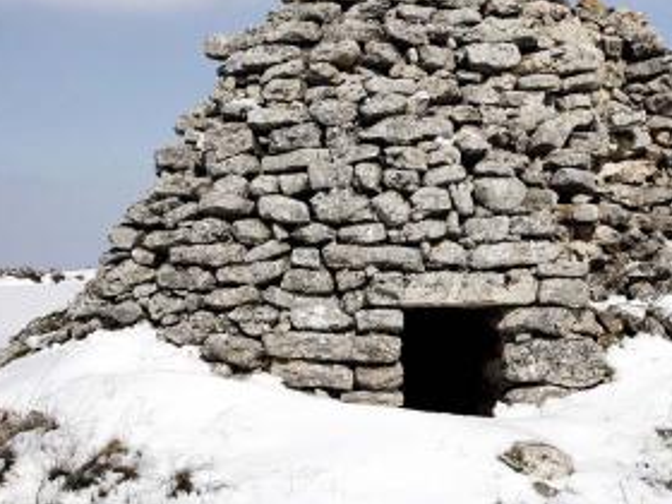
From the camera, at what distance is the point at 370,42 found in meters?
15.1

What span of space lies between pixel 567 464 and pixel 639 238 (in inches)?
172

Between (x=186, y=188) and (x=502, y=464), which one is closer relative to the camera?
(x=502, y=464)

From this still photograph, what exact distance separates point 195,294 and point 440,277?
9.51 feet

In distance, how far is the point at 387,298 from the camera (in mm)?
13807

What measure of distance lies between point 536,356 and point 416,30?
14.3 feet

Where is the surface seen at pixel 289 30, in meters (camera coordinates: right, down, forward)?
(-0.56, -2.76, 15.50)

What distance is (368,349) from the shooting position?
45.1 feet

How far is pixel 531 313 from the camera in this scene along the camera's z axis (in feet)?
45.9

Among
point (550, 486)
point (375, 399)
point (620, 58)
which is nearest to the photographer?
point (550, 486)

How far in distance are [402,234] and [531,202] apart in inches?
63.1

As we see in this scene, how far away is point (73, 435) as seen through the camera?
12.9 m

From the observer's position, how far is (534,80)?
1515 cm

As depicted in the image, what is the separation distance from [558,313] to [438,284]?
1452 mm

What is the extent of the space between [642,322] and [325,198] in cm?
407

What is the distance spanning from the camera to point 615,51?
17.0 metres

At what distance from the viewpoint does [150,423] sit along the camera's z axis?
1290cm

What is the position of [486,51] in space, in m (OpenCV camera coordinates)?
(1.84, -2.47, 15.03)

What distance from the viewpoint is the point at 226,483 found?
1179 cm

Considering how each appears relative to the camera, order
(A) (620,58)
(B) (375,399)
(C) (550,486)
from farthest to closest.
1. (A) (620,58)
2. (B) (375,399)
3. (C) (550,486)

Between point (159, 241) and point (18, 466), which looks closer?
point (18, 466)

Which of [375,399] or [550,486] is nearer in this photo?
[550,486]

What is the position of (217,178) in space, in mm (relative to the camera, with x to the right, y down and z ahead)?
(-1384, -878, 15049)
